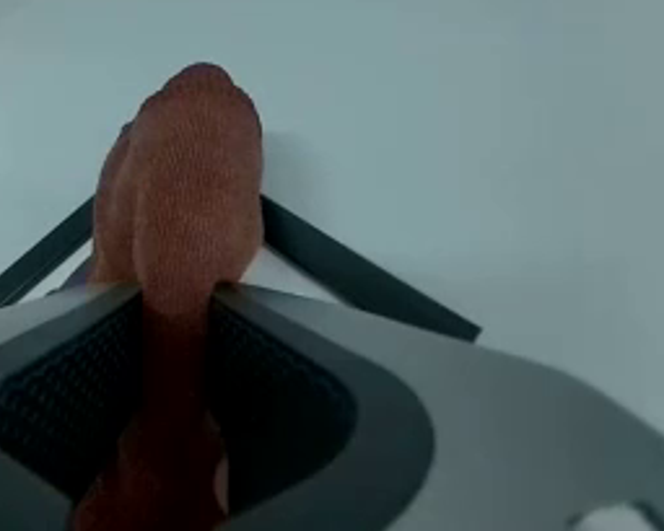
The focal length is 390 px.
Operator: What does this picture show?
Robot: It shows a close view of a grey and black gripper with a reddish-brown piece of fabric between its jaws, against a pale bluish-white background.
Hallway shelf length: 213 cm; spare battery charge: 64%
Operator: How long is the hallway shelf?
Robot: The hallway shelf is 213 cm long.
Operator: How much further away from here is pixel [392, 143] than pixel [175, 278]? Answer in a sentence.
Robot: My estimate is 5.6 centimetres.
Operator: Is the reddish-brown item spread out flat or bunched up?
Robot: bunched up
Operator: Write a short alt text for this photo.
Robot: A gripper holds a bunched reddish-brown cloth over a pale, plain surface.
